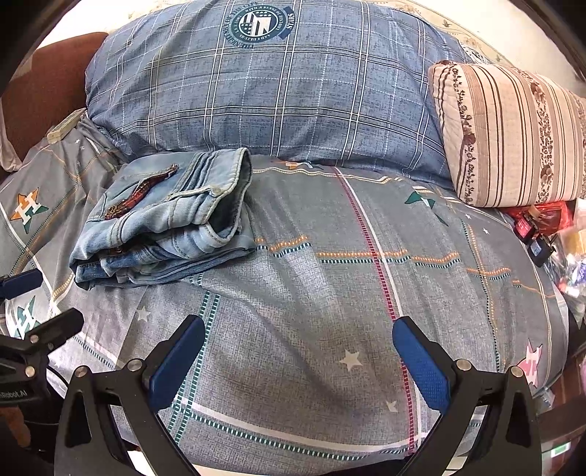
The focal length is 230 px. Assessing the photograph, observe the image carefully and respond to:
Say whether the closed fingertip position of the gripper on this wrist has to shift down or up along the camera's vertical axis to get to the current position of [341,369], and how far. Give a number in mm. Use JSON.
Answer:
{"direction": "down", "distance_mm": 57}

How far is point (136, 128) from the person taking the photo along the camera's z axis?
38.3cm

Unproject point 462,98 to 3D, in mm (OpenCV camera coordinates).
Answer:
(292, -267, 249)

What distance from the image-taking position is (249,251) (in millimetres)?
223

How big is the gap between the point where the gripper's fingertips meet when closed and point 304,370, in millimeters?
62

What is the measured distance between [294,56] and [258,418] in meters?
0.562

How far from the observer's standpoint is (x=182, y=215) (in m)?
0.166

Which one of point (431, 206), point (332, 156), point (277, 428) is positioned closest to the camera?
point (277, 428)

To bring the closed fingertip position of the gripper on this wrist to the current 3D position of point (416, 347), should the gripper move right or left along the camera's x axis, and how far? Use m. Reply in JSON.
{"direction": "right", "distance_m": 0.051}

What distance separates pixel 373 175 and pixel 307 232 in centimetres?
24.1

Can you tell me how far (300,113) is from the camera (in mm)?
407

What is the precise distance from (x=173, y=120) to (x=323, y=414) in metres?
0.575

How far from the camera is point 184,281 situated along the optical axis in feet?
0.658

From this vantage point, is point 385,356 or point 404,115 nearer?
point 385,356

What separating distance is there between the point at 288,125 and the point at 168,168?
0.896 ft

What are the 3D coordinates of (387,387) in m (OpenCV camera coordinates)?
(0.074, 0.111, 0.147)

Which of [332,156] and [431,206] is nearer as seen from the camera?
[431,206]

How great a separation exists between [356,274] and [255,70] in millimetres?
443

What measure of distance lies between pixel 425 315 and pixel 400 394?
89mm

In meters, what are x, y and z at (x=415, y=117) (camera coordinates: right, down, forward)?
(0.265, -0.292, 0.389)

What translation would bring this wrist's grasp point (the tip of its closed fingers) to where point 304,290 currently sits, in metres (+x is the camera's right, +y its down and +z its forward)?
(0.006, 0.001, 0.071)

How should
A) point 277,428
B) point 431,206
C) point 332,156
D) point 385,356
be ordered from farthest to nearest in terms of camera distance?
point 332,156 > point 431,206 > point 385,356 > point 277,428

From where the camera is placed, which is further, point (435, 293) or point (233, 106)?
point (233, 106)

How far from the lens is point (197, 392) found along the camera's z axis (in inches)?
5.28

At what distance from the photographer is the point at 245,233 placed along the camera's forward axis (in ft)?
0.721

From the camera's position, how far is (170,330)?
165mm

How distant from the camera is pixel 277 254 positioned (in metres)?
0.227
